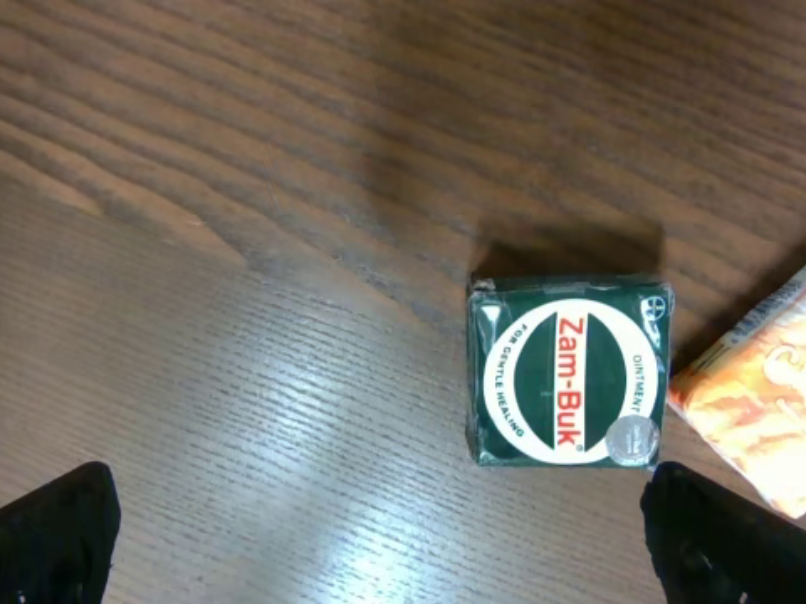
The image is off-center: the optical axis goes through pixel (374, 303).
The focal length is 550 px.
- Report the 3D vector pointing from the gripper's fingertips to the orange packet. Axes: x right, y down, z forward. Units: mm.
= 129, -5, 71
